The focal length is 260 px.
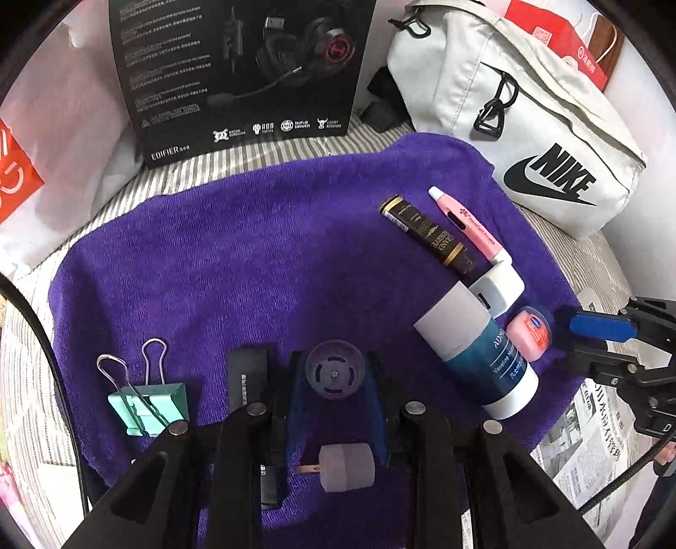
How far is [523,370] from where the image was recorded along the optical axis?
0.102 metres

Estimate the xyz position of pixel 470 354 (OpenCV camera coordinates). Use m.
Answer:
(0.066, 0.030, 0.110)

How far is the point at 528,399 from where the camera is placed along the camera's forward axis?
9.7cm

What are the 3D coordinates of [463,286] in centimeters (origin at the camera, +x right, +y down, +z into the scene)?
(6.6, -0.3, 12.0)

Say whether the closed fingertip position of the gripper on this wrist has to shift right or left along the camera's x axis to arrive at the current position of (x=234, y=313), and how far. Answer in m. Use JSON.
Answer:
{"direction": "left", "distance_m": 0.054}

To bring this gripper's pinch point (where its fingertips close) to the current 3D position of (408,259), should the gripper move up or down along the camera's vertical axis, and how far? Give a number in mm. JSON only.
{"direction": "up", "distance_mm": 57}

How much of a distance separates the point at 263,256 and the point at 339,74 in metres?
0.178

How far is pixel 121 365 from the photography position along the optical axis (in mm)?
109

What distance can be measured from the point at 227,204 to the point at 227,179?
0.052 ft

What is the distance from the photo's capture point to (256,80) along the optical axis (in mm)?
153

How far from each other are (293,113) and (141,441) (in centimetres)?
27.4

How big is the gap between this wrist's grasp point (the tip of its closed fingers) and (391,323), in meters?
0.039

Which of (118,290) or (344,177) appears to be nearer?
(118,290)

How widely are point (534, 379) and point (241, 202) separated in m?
0.197

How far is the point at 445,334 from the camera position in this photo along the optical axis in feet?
0.380

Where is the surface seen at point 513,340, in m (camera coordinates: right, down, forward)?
(0.115, 0.030, 0.135)

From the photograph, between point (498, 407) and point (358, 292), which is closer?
point (498, 407)

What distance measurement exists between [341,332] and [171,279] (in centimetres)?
10.7

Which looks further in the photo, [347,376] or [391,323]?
[391,323]

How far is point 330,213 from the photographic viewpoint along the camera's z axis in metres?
0.171

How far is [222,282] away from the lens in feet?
0.463

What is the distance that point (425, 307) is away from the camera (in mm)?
151

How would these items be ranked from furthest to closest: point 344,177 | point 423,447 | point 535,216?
point 535,216 → point 344,177 → point 423,447

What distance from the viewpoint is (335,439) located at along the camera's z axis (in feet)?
0.367

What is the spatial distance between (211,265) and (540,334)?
8.50 inches

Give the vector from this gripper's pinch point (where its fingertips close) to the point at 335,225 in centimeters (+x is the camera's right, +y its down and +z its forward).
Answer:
(0.1, -8.0, 3.8)

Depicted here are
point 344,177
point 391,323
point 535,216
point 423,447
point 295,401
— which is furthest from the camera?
point 535,216
